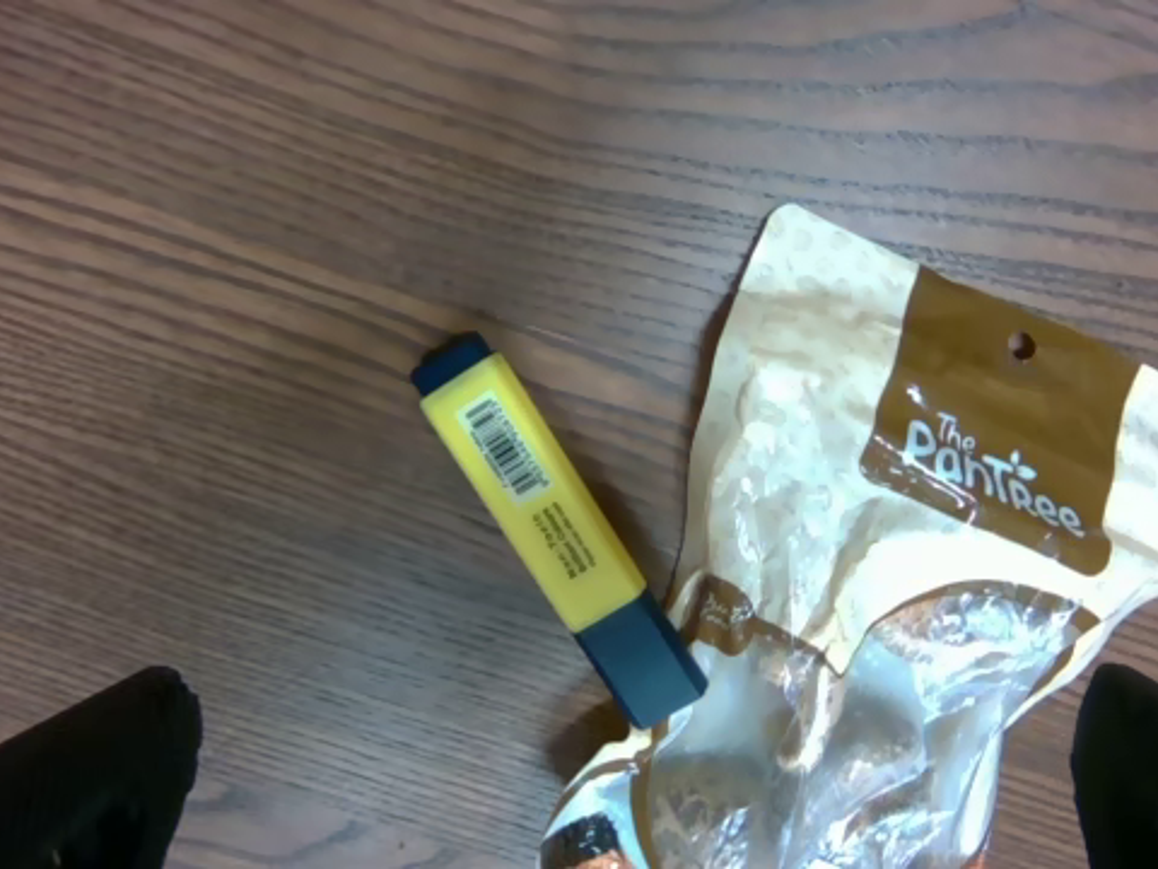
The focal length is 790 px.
What is the depth value of the yellow highlighter @ <541, 522>? Round it. The yellow highlighter @ <541, 522> lies at roughly 21 centimeters from the camera.
What's the end-to-end length of the yellow highlighter @ <541, 522>? Round it. The maximum extent of the yellow highlighter @ <541, 522> is roughly 12 centimeters.
need distance the snack pouch @ <930, 580> to the yellow highlighter @ <541, 522>
Round it. A straight line from the snack pouch @ <930, 580> to the yellow highlighter @ <541, 522> would be 10 centimeters long.
would the yellow highlighter @ <541, 522> be more than 1 centimeter across Yes.
